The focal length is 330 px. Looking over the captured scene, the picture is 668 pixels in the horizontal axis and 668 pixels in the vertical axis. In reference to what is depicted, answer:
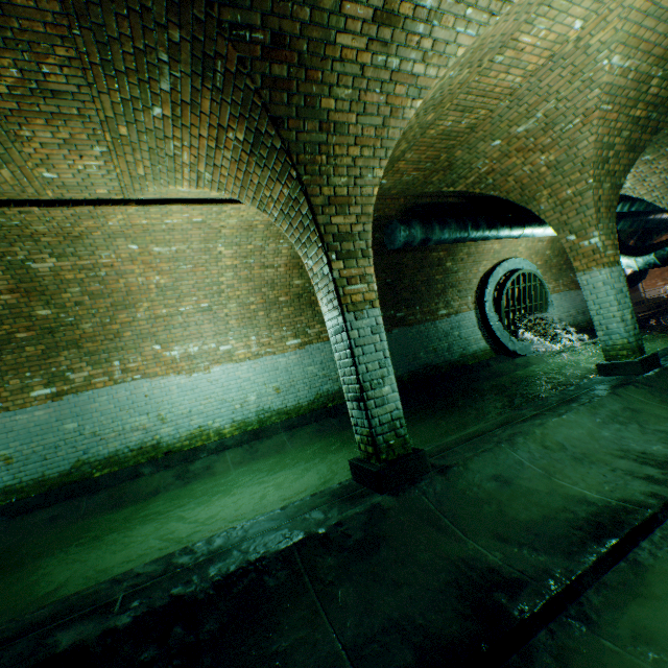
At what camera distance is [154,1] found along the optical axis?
2.42 meters

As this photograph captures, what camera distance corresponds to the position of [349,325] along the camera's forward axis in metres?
3.45

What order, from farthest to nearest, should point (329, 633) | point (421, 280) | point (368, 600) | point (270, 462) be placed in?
point (421, 280) > point (270, 462) > point (368, 600) > point (329, 633)

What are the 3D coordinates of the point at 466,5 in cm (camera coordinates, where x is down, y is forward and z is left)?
(-296, 301, -119)

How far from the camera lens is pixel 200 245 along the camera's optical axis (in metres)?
6.66

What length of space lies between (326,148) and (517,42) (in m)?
2.68

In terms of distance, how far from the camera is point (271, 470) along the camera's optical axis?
6312 millimetres

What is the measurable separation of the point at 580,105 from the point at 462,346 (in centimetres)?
702

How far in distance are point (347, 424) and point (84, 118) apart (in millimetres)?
6960

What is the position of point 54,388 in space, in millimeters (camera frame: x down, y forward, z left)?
(1042, 6352, 5310)

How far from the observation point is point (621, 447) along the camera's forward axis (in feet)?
12.0

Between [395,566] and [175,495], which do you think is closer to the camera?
[395,566]

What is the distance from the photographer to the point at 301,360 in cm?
841

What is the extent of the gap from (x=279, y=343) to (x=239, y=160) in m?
5.11

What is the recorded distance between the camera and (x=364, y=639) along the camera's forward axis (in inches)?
79.4

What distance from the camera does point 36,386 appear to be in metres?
6.24

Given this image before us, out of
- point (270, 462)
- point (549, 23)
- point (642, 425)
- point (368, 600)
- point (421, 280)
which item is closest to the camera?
point (368, 600)

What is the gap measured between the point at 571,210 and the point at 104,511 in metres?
9.56

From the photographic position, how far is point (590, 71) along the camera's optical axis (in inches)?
168

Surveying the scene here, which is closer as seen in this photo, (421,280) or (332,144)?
(332,144)

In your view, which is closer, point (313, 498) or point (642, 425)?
point (313, 498)

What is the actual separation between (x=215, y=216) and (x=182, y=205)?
25.9 inches

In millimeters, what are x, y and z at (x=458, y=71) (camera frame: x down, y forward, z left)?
(-3007, 3826, -1429)
